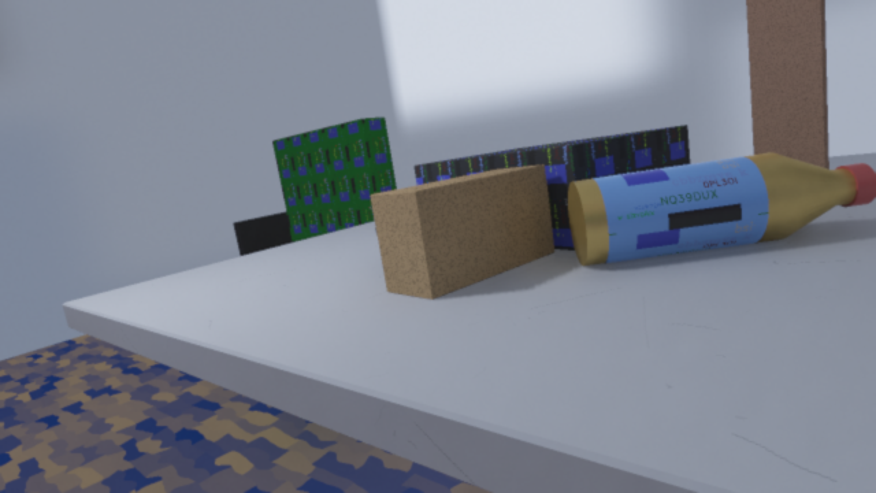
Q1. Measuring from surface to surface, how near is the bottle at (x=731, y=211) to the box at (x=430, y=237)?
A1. 2.5cm.

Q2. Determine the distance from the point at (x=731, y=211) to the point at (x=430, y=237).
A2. 20.4cm.

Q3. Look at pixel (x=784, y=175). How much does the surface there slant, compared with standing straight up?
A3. 34°.

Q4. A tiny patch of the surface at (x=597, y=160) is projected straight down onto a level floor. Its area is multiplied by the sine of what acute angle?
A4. 0°.

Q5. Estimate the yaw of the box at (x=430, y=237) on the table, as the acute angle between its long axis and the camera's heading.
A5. 50°.

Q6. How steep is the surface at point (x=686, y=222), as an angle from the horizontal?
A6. 82°.

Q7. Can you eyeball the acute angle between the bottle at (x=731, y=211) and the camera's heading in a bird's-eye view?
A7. 85°.

